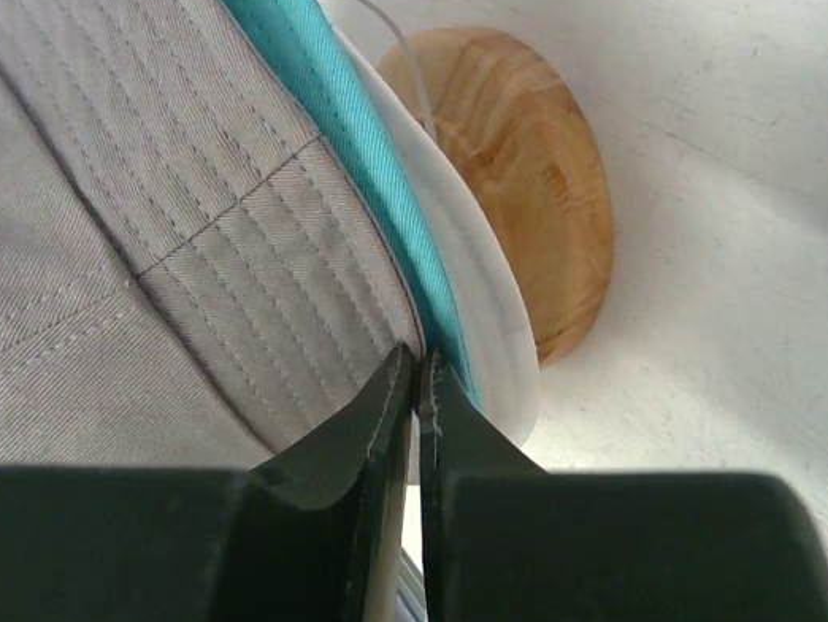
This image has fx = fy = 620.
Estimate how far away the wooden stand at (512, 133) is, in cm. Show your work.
True size ~ 12.0 cm
Edges: (463, 27), (597, 315)
Size in the image = sqrt((597 - 463)**2 + (315 - 27)**2) = 318 px
Distance = focal length * true size / size in the image = 620 * 12.0 / 318 = 23.4 cm
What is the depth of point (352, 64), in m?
0.144
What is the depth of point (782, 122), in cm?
16.5
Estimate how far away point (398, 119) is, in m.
0.151
